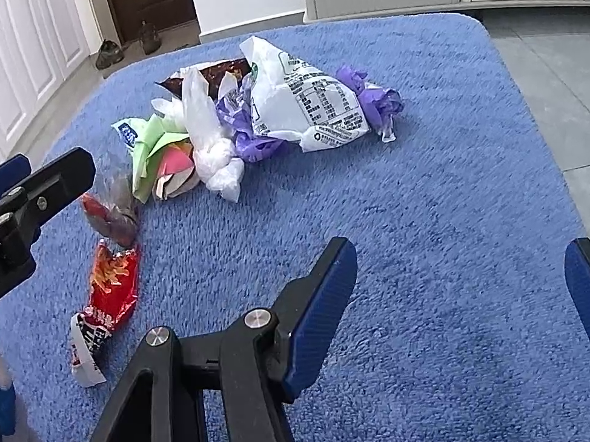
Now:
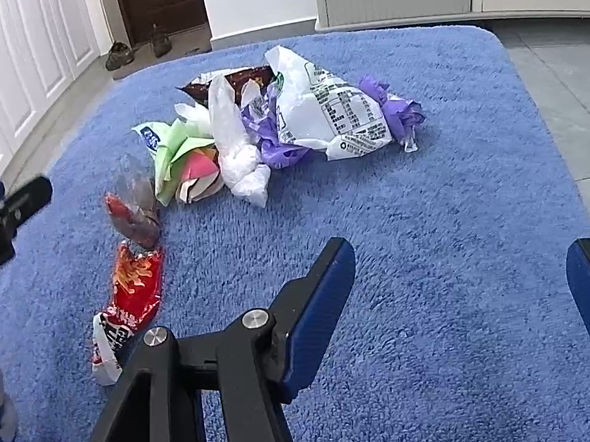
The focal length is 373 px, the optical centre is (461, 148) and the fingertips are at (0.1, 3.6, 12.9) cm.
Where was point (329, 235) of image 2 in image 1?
[303, 231]
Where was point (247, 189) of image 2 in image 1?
[220, 183]
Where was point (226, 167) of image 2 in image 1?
[200, 161]
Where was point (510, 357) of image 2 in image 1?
[490, 358]
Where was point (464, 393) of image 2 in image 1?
[441, 397]
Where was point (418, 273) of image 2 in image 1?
[394, 269]
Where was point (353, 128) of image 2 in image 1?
[329, 118]
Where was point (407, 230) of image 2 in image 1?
[383, 224]
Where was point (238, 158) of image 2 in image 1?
[213, 152]
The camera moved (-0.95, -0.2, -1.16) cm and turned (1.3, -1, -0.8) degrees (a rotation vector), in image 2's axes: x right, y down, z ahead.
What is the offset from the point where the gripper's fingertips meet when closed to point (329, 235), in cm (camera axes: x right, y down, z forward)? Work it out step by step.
Same point in image 1: (303, 231)
Lens distortion: too large to triangulate
Depth by eye ≈ 22.0 cm
Right of the camera ≈ -8.3 cm
Down from the camera ≈ 5.5 cm
From the fingertips = (right, down, depth) - fingertips = (-8.3, 5.5, 22.0) - (0.1, 3.6, 12.9) = (-8.4, 1.9, 9.1) cm
Would closing now pinch that exact spot? no
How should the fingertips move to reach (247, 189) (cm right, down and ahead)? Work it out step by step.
Same point in image 1: (220, 183)
Lens distortion: too large to triangulate
Depth by eye ≈ 21.1 cm
Right of the camera ≈ -13.8 cm
Down from the camera ≈ 2.6 cm
From the fingertips = (right, down, depth) - fingertips = (-13.8, 2.6, 21.1) - (0.1, 3.6, 12.9) = (-13.9, -1.0, 8.2) cm
Would closing now pinch that exact spot? no
